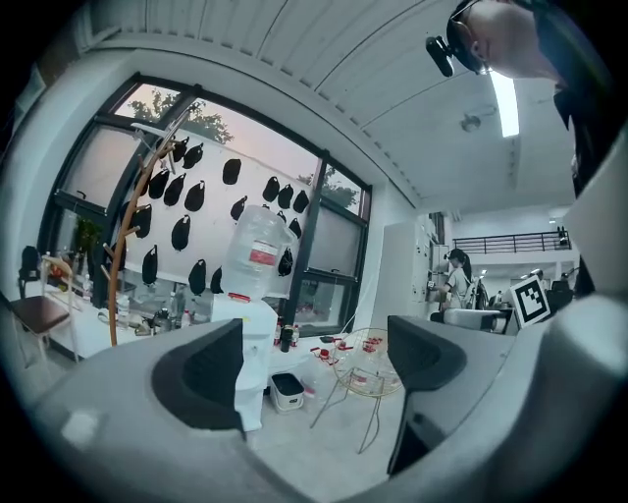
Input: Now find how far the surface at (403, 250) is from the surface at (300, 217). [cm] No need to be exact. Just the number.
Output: 124
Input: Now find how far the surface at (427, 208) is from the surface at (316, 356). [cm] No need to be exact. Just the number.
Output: 330
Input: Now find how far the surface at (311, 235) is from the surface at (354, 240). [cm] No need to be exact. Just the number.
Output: 72
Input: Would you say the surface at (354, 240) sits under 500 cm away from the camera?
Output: Yes
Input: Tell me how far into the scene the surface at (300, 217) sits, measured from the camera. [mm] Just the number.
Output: 1555
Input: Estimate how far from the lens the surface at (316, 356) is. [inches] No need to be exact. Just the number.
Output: 39
